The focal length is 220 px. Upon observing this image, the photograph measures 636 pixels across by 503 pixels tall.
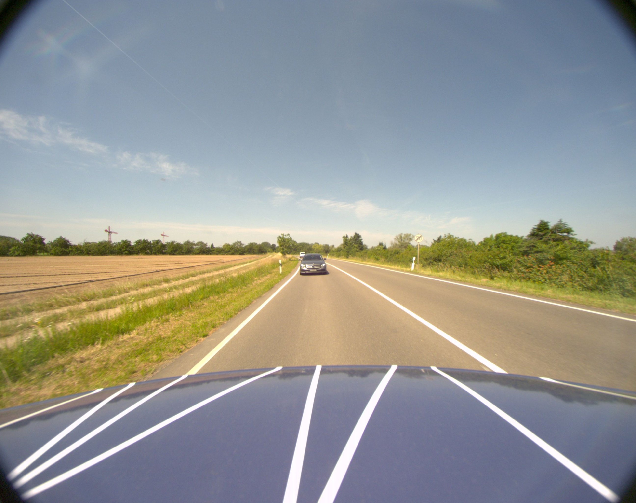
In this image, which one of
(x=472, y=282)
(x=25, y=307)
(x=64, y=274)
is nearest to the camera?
(x=25, y=307)

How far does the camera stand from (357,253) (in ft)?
164

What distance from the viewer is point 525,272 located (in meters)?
10.9

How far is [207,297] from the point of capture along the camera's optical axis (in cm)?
851

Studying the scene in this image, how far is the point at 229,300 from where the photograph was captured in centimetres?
858

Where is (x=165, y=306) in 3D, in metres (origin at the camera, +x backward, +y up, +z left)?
(-6.69, -1.57, 4.61)

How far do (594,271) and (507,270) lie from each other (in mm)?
3136

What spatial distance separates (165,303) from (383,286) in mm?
8387

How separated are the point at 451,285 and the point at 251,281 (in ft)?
35.2

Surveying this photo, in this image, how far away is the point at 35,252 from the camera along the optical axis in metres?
67.7

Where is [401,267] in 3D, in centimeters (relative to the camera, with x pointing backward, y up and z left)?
(-2142, -131, -786)

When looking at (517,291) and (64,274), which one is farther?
(64,274)

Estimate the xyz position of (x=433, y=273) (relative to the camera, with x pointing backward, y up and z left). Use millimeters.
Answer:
(-16426, -1424, -8395)

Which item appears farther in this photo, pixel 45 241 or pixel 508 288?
pixel 45 241

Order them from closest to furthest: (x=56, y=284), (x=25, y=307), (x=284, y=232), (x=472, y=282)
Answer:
(x=25, y=307) → (x=472, y=282) → (x=56, y=284) → (x=284, y=232)

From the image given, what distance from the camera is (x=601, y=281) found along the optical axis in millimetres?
7931

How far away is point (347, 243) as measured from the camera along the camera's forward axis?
58668 mm

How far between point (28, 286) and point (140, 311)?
40.9 feet

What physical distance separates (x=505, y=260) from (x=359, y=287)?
31.2 ft

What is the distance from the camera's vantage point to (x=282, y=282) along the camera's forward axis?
499 inches

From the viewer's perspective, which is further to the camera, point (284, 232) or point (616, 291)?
point (284, 232)

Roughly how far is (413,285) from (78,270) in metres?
29.6

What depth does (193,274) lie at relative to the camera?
16.1m
